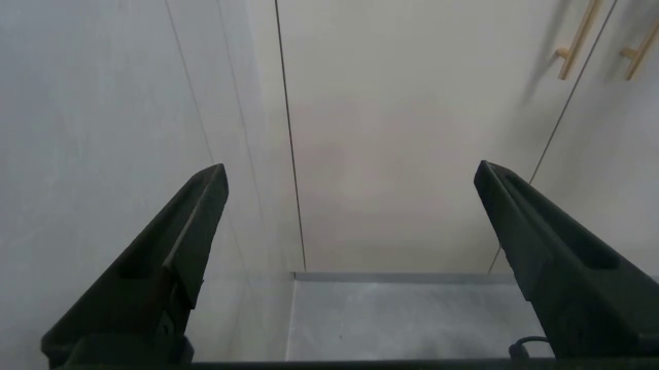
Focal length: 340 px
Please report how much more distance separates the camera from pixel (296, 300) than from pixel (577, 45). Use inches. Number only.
14.3
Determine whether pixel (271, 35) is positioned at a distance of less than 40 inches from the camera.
yes
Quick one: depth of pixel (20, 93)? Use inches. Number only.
4.4
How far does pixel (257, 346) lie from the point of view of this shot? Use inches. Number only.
17.4
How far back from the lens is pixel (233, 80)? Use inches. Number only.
12.6
